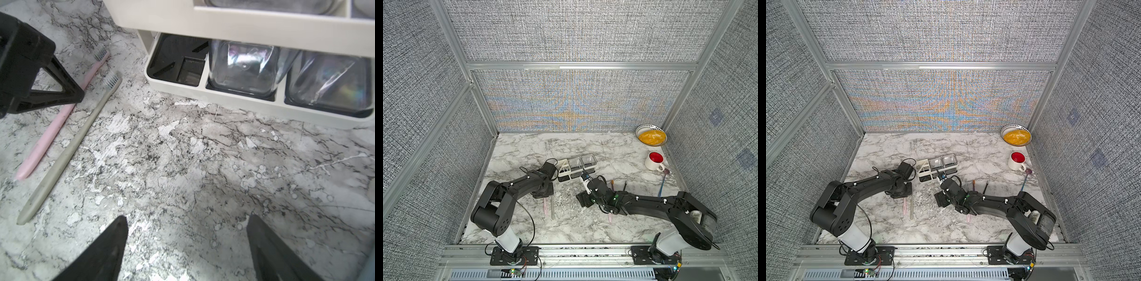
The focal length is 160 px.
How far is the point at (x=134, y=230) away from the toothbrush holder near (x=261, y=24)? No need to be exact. 7 in
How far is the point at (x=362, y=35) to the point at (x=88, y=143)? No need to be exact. 9 in
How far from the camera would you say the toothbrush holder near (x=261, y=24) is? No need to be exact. 3 in
